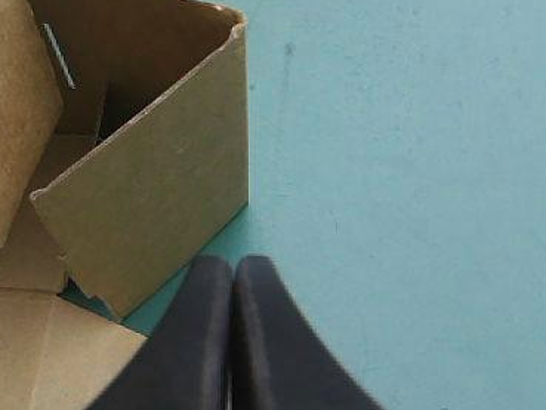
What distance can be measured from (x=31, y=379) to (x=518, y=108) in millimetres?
322

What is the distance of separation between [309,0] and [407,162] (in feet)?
0.432

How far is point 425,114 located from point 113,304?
22.0 cm

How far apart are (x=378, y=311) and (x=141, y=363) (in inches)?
13.03

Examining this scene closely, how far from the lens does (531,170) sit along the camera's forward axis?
1.457ft

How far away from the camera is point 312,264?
16.39 inches

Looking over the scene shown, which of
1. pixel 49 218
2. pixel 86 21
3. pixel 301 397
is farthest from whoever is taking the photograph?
pixel 86 21

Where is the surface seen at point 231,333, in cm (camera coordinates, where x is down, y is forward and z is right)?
(1.7, 10.1, -0.6)

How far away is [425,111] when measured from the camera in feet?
1.498

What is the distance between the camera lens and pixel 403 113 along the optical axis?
45.5cm

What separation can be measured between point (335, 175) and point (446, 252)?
0.075 metres

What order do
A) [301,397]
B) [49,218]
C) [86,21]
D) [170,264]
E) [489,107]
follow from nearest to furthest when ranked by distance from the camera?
[301,397], [49,218], [86,21], [170,264], [489,107]

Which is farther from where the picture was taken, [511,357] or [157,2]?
[511,357]

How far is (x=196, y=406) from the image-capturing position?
0.259 feet

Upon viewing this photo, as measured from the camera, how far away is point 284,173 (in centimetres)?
43.5

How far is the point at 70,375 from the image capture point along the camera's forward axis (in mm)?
387

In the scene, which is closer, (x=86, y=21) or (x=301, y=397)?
(x=301, y=397)

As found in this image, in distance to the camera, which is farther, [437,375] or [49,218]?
[437,375]

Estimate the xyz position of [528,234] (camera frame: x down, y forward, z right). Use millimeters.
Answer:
(15, 429, 143)

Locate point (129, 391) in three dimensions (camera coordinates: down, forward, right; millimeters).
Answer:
(20, 81, -16)

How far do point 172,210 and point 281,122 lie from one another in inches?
5.14

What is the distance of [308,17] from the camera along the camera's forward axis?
480mm

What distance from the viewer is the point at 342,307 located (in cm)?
40.8
